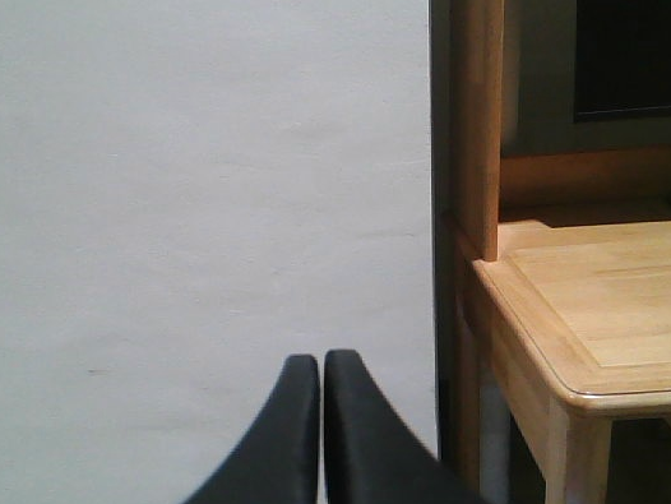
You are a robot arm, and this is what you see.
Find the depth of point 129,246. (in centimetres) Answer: About 79.6 cm
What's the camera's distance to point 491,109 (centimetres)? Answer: About 75.4 cm
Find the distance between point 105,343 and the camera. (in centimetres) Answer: About 84.4 cm
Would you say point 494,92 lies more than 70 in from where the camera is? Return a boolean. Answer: False
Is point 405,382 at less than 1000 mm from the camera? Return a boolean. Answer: True
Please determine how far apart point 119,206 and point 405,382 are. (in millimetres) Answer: About 439 mm
